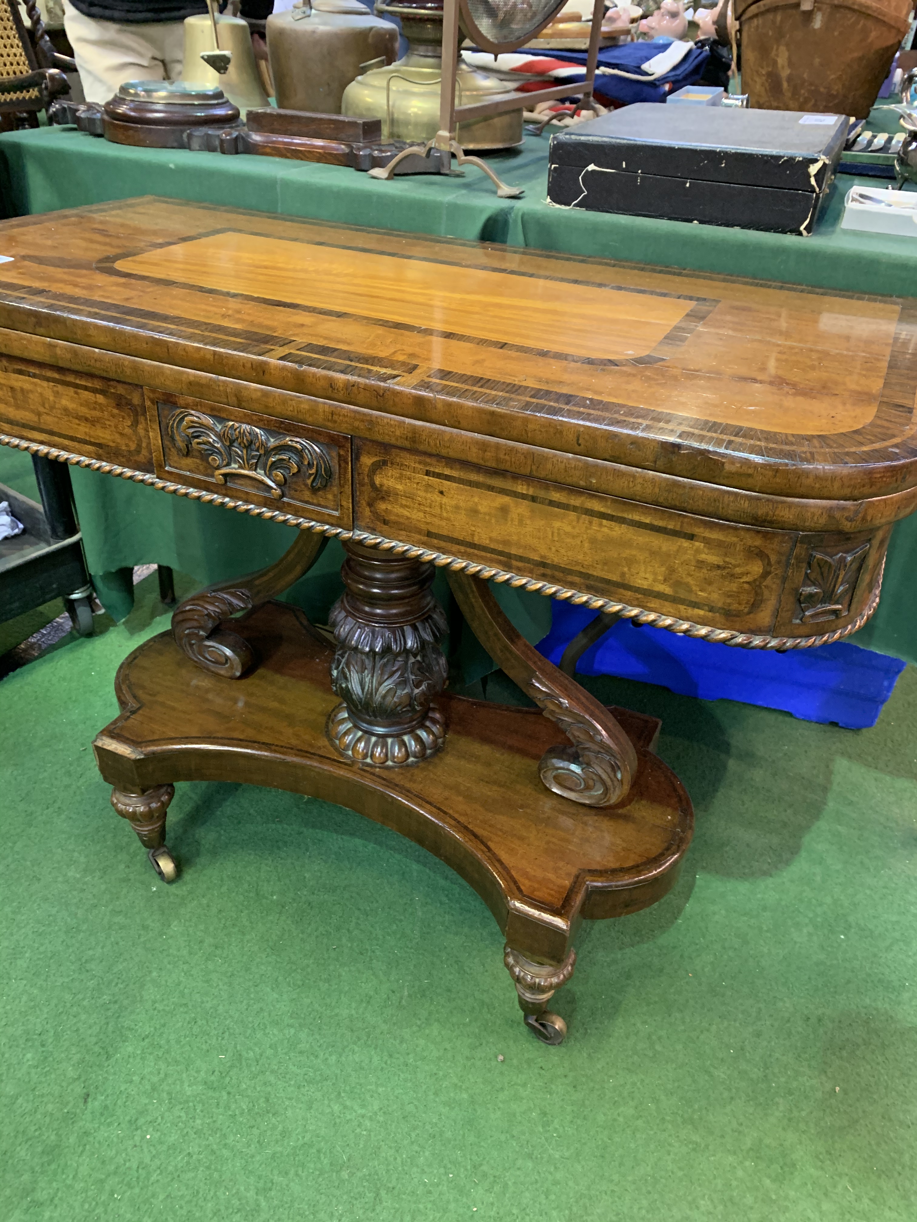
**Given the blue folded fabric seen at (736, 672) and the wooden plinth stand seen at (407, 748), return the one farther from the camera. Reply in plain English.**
Of the blue folded fabric seen at (736, 672) and the wooden plinth stand seen at (407, 748), the one farther from the camera is the blue folded fabric.

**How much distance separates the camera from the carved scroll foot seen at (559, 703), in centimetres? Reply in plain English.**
In camera coordinates, the carved scroll foot seen at (559, 703) has a depth of 140.2 cm.

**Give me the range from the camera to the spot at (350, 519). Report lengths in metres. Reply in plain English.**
The depth of the spot at (350, 519) is 1.200 m.

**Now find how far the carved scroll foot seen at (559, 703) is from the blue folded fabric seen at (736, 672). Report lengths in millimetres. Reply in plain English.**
The estimated distance from the carved scroll foot seen at (559, 703) to the blue folded fabric seen at (736, 672) is 594 mm.

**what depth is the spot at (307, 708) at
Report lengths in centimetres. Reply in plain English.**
The range from the camera to the spot at (307, 708) is 158.8 cm.

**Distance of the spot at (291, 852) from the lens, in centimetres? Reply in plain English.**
The distance between the lens and the spot at (291, 852) is 164.8 cm.

